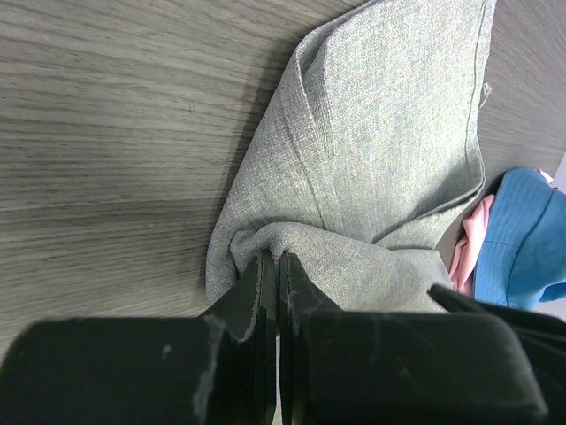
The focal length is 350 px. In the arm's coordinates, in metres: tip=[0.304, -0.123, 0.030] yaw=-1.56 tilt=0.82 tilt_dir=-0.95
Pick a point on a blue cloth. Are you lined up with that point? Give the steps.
Blue cloth: pixel (522, 261)
Where the gripper would land if lowered straight down: (247, 239)
Error right in the picture ≈ 0.334 m
Error up in the picture ≈ -0.133 m
Picture right, in the arm's axes = (cos(yaw), sin(yaw)) = (cos(-1.56), sin(-1.56)) = (0.011, -1.000)
Picture up, in the arm's axes = (-sin(yaw), cos(yaw)) = (1.000, 0.011)
Move = error right * picture right + error up * picture up = 0.334 * (0.011, -1.000) + (-0.133) * (1.000, 0.011) = (-0.129, -0.335) m
Goal = tip + move = (0.304, -0.123) + (-0.129, -0.335) = (0.175, -0.458) m
Distance to move = sqrt((-0.129)^2 + (-0.335)^2) = 0.359 m
Lined up (within 0.02 m)? 0.359 >= 0.02, so no
